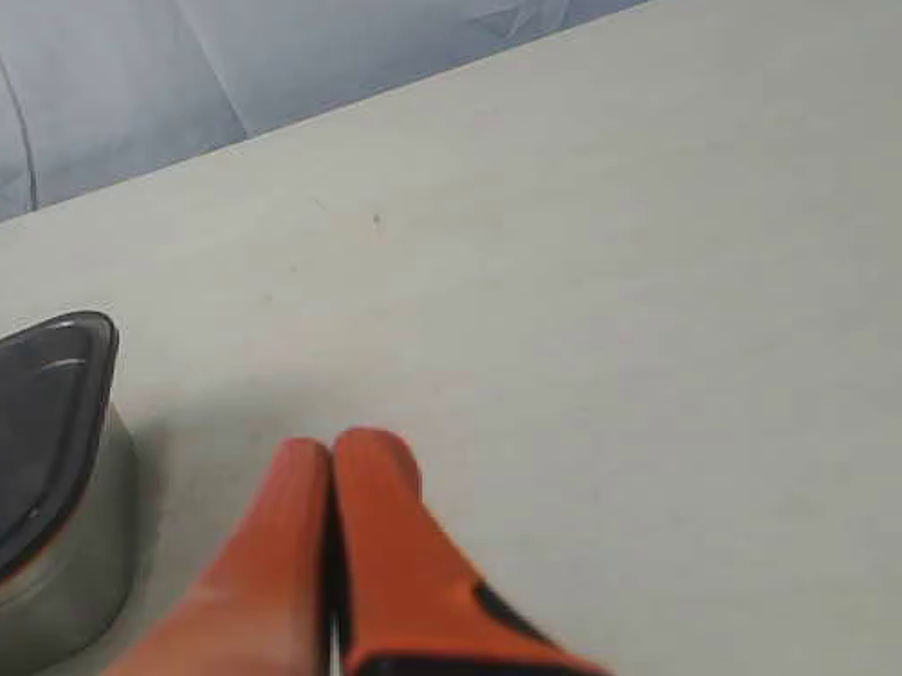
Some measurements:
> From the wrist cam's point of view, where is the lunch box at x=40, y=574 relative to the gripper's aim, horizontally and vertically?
left by 10.1 centimetres, down by 13.9 centimetres
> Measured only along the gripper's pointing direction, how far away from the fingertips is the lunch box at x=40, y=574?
15.7 centimetres
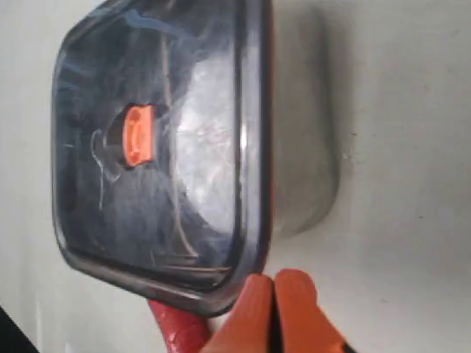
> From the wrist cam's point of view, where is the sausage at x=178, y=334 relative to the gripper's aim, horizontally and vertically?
left by 6.3 centimetres, down by 11.9 centimetres
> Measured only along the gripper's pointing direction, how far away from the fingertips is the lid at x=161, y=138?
7.8 centimetres
